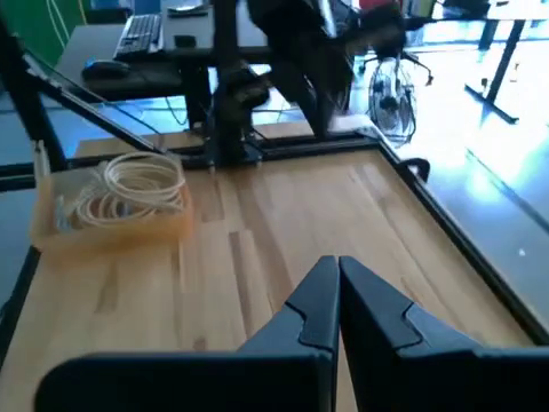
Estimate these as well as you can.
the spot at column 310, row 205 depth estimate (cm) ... 77.0
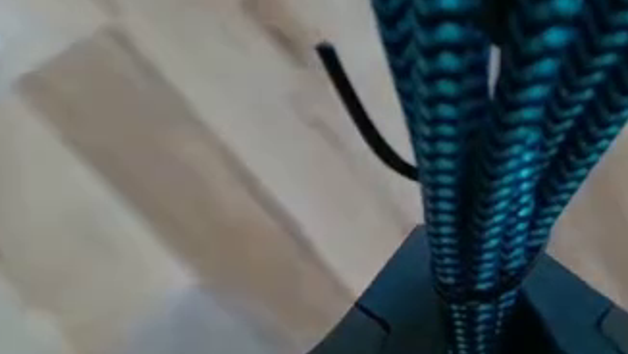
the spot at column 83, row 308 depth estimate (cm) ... 25.9
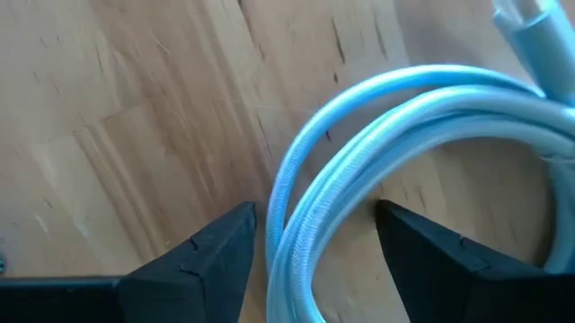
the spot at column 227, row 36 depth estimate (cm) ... 9.5
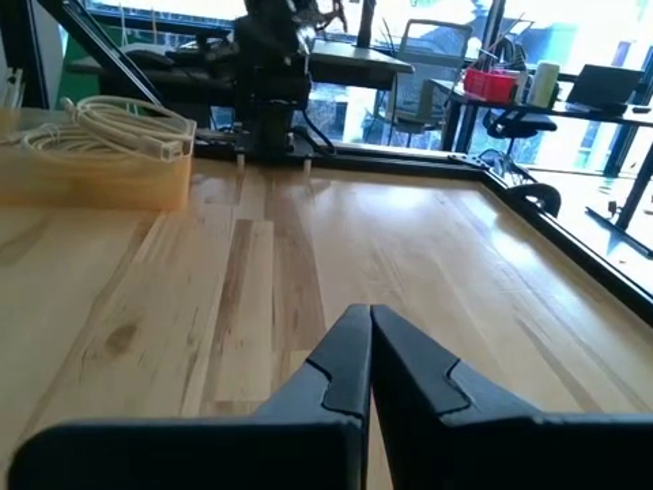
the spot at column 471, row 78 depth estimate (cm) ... 232.9
